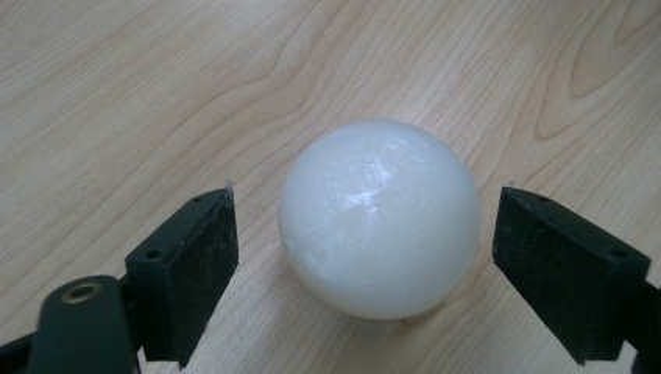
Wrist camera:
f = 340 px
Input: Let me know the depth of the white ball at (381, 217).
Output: 4.0 in
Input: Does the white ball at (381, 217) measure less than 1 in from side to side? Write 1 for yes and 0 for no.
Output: 0
